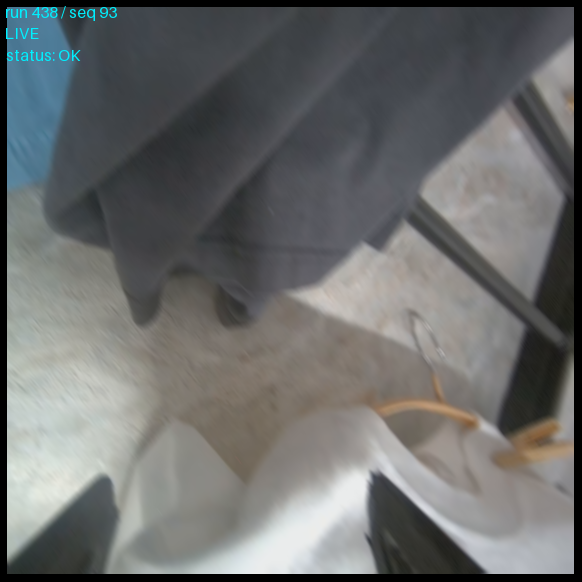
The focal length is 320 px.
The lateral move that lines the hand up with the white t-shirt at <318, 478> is three centimetres to the right.
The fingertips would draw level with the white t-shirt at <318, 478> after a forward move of two centimetres.
